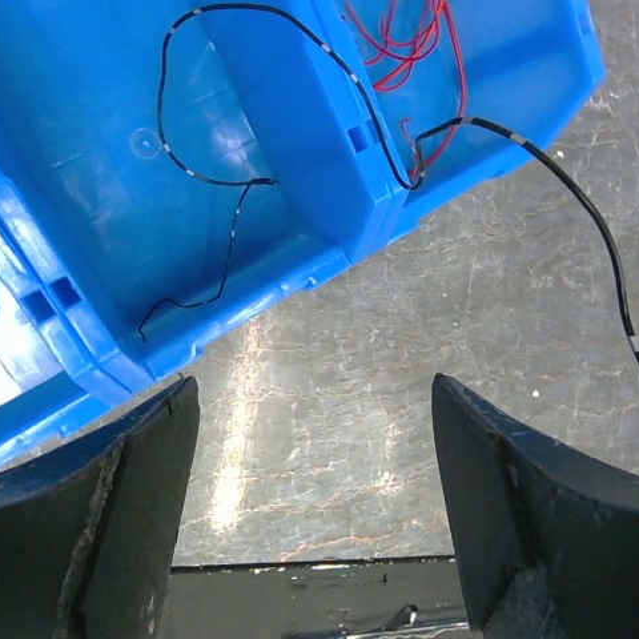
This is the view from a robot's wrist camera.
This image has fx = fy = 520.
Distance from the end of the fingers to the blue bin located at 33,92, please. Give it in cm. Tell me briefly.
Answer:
It measures 24.3 cm.
